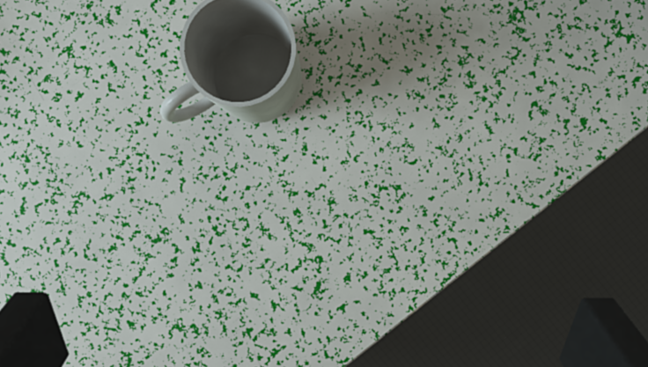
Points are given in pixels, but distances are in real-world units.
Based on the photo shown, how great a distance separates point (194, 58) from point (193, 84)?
0.034 m

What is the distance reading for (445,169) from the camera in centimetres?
41.3

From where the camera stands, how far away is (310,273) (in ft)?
1.355

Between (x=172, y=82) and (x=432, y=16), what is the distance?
0.759 feet

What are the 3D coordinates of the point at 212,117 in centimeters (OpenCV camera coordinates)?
(-9.6, -5.7, 41.2)

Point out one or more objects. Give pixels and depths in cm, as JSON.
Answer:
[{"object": "mug", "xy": [237, 60], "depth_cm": 40.7}]

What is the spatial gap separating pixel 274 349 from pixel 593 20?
395mm

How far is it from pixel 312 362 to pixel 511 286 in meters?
0.793

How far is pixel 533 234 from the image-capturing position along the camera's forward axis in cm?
107.4

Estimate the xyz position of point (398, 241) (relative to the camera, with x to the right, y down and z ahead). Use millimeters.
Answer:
(64, 50, 413)

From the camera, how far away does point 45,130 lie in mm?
411

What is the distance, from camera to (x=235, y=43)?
0.407m

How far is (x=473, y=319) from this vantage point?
3.528 ft

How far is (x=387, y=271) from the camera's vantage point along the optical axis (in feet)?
1.356

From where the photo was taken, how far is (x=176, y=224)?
412 millimetres
